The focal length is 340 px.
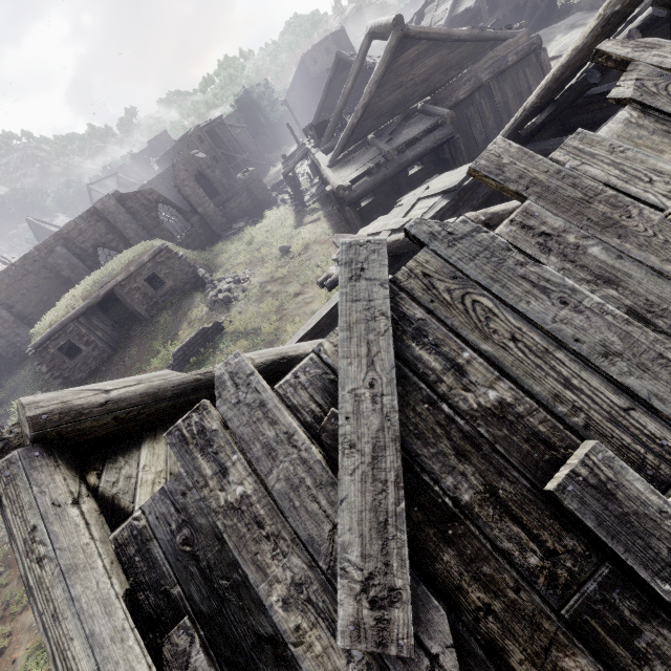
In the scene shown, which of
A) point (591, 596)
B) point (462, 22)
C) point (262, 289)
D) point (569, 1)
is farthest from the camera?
point (569, 1)

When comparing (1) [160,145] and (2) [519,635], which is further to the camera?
(1) [160,145]

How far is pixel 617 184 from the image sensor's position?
2.42 m

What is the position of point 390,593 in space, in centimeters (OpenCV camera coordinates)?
(28, 131, 170)

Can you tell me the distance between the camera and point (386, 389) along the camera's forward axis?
213 centimetres

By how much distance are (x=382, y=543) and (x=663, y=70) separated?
4.09 metres

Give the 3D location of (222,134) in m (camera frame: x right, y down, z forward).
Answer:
(-16.35, -29.12, 48.66)

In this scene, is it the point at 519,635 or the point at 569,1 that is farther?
the point at 569,1

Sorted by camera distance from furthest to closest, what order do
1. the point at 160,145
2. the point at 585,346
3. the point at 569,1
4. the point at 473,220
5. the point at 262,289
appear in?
1. the point at 160,145
2. the point at 569,1
3. the point at 262,289
4. the point at 473,220
5. the point at 585,346

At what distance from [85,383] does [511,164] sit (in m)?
21.2

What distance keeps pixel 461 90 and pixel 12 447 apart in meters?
16.8

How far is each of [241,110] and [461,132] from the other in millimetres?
59396

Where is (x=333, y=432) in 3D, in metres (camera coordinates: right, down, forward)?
(-0.01, 0.62, 2.14)

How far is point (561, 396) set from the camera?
2.03m

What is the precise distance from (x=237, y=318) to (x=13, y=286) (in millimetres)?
17599

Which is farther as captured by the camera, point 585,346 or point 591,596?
point 585,346

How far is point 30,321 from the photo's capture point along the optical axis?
74.4ft

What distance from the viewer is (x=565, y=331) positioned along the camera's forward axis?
83.7 inches

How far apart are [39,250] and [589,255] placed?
29458 millimetres

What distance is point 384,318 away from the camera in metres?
2.34

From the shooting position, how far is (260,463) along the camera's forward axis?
2.19m

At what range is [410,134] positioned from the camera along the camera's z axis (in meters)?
12.4

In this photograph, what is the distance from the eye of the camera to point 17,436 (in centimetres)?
256
